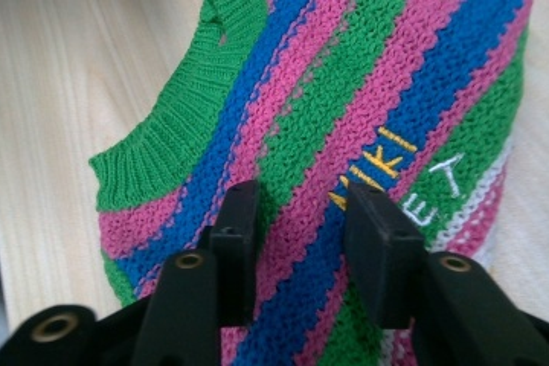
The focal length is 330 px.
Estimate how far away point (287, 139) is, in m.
0.100
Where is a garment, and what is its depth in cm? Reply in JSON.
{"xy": [374, 96], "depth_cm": 9.7}
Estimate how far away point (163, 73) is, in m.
0.155
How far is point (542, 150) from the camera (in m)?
0.111
